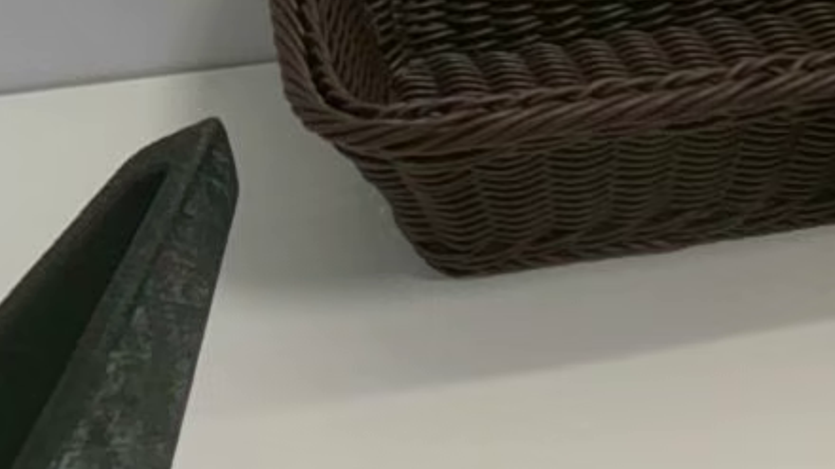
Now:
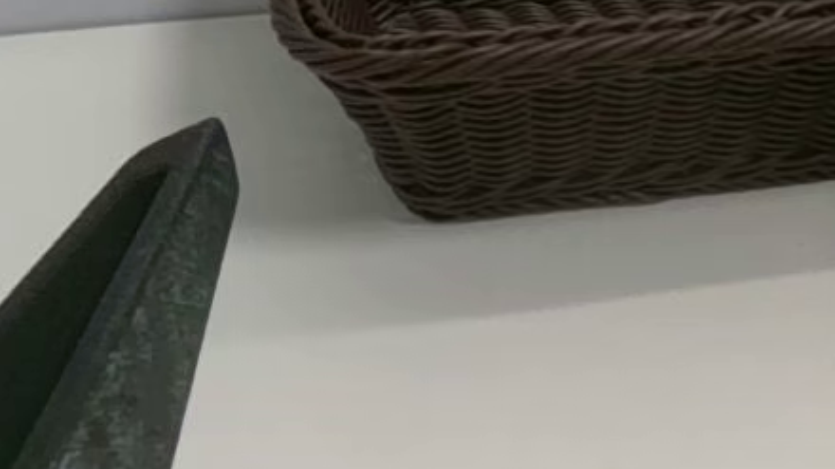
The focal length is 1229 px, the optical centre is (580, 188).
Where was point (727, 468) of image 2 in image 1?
out of view
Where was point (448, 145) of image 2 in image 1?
[467, 205]
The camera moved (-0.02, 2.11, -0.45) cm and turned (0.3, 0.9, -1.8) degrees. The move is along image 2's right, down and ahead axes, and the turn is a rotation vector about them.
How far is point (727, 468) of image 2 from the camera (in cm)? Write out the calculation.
In image 1: out of view, so can't triangulate
Depth ≈ 37.1 cm
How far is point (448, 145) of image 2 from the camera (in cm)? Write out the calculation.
In image 1: (467, 205)
Lens distortion: small
Corrected for the turn = (467, 205) rotated by (-0.3, -0.9, 1.8) degrees = (447, 208)
Parallax in y = 208 - 145 = 63 px
Pixels from centre = 208 - 188 = 20 px
Depth = (focal length × move down - pixels from centre × move ahead) / parallax = (1229 × 2.11 - 20 × (-0.45)) / 63 = (2593.19 - (-9)) / 63 = 2602.19 / 63 = 41.3 cm
